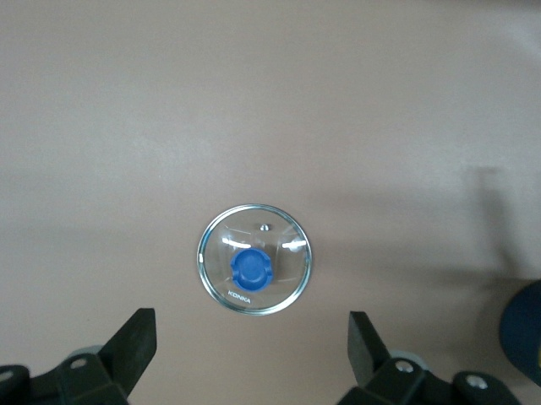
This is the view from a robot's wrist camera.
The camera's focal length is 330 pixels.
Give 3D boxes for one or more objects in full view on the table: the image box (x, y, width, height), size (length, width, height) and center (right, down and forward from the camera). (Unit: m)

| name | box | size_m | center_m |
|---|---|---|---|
| glass pot lid | [197, 204, 115, 112] | [0.168, 0.168, 0.053] | [-0.025, 0.091, 0.474] |

